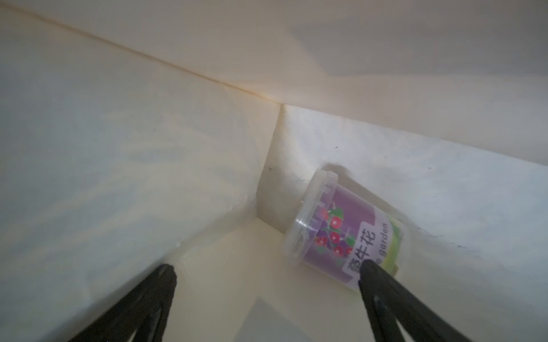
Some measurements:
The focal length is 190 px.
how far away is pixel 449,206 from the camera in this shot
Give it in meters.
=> Measured from the camera, pixel 449,206 is 0.138 m away.
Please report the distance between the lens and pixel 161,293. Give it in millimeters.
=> From the viewpoint of this photo, pixel 161,293 is 85 mm away.
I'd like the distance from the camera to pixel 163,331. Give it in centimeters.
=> Pixel 163,331 sits 8.6 cm from the camera.
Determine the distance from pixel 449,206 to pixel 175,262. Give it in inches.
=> Pixel 175,262 lies at a distance from pixel 449,206 of about 7.3 in.
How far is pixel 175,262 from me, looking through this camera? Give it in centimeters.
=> Looking through the camera, pixel 175,262 is about 10.8 cm away.
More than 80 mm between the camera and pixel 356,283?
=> Yes
